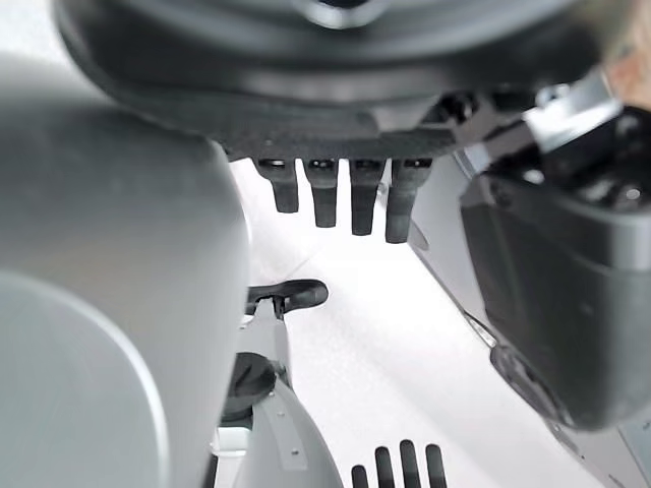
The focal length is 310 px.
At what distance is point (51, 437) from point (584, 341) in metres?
0.134

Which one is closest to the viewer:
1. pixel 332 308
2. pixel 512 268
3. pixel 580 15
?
pixel 580 15

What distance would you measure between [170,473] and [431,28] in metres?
0.132

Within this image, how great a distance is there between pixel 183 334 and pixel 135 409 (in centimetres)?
2.3

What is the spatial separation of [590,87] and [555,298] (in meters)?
0.043

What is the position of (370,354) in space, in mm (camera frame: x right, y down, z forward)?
(69, 223, 694)

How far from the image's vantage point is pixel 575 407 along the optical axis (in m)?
0.080

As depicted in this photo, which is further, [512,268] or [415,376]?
[415,376]

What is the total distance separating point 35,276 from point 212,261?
0.045 metres

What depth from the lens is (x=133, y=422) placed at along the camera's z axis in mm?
89

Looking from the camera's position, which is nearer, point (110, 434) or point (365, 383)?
point (110, 434)

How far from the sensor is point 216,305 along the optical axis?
11.4 cm

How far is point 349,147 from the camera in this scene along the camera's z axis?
0.073 meters

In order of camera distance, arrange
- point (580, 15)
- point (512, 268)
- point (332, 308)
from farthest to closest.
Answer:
1. point (332, 308)
2. point (512, 268)
3. point (580, 15)

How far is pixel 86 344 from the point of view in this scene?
79 mm

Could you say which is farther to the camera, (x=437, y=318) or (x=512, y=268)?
(x=437, y=318)

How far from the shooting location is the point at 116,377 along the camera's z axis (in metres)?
0.084

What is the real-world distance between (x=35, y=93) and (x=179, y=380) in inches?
3.50

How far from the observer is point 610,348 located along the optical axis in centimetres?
6.6

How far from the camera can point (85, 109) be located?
78 mm

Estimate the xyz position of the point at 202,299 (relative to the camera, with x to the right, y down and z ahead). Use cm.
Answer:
(-4.7, 1.5, 10.6)

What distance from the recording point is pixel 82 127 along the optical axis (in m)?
0.076

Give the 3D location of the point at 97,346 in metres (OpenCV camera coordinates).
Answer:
(-0.062, 0.024, 0.080)
